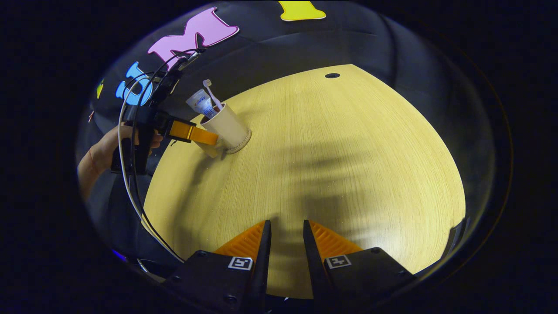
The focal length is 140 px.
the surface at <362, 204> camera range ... 0.161 m
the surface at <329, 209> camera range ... 0.176 m
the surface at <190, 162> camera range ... 0.399 m
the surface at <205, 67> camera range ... 0.375 m
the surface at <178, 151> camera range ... 0.503 m
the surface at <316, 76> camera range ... 0.411 m
